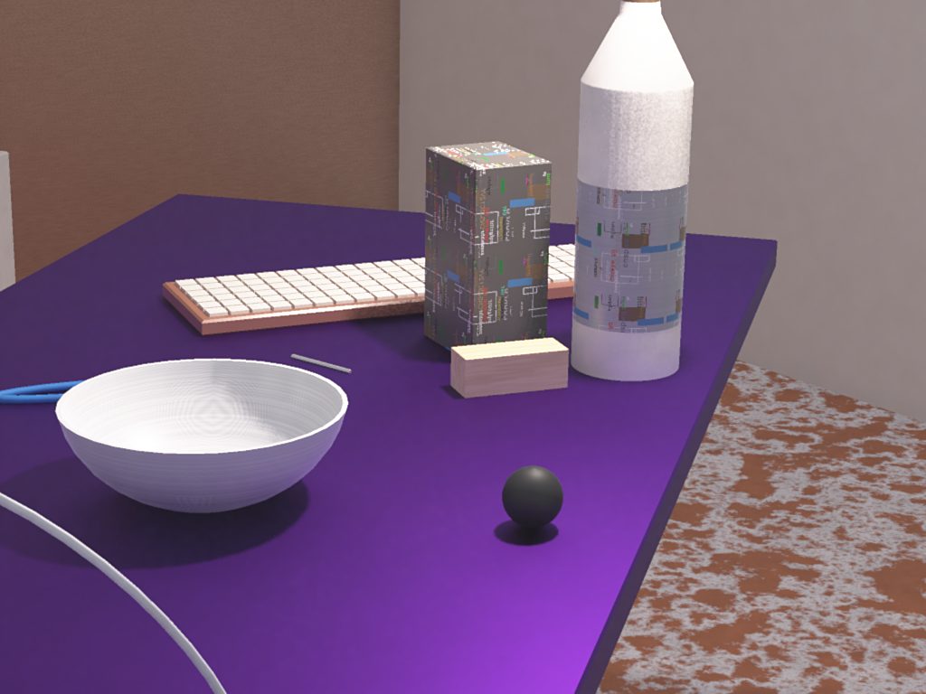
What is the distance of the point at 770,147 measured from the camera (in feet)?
14.075

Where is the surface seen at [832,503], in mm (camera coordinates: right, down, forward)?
(692, 294, 3644)

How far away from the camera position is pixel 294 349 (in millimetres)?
1614

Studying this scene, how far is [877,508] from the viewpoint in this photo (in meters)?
3.626

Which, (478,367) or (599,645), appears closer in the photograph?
(599,645)

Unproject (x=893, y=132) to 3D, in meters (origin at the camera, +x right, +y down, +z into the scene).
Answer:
(0.890, -0.444, 4.019)

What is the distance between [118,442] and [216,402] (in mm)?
80

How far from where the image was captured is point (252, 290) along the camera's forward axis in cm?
172.5

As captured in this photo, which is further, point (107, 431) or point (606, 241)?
point (606, 241)

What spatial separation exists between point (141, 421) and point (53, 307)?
1.298 ft

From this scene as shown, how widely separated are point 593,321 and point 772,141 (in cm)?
283.1

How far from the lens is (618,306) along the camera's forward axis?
153.2cm

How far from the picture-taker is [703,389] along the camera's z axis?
5.022 ft

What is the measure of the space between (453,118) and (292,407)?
12.594 ft

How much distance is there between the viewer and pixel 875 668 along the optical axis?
2997 mm

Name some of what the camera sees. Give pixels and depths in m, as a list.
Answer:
- block [509,368]: 1.507 m
- box [486,244]: 1.554 m

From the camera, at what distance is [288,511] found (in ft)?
4.187

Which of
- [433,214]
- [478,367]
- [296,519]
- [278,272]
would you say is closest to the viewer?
[296,519]
